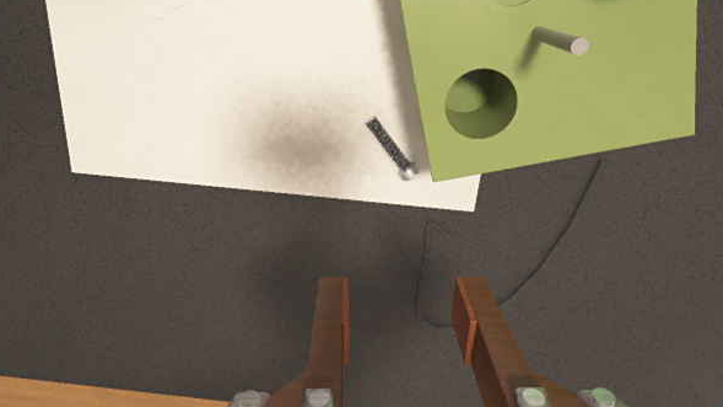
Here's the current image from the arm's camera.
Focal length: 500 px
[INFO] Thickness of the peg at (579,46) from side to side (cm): 0.6
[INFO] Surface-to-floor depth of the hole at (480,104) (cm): 5.4
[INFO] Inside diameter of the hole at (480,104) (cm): 3.3
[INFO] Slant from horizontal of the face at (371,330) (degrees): 0
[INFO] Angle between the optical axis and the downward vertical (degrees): 24
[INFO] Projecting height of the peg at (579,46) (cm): 5.2
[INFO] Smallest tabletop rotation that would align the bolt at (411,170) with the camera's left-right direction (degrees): 54
